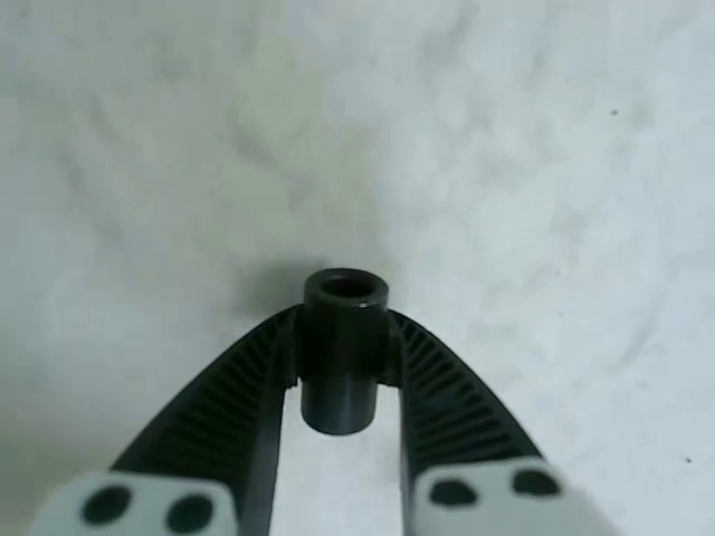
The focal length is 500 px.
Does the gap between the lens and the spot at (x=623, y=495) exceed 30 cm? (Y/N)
N.
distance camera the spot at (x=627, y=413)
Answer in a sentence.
The depth is 15.3 cm.
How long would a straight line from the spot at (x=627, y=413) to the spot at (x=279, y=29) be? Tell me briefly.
14.5 cm or so.
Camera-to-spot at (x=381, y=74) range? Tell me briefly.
12.3 cm or so.
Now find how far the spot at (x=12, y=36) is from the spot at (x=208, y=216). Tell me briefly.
~5.9 cm
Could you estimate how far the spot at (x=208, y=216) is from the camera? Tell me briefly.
Depth: 12.7 cm.
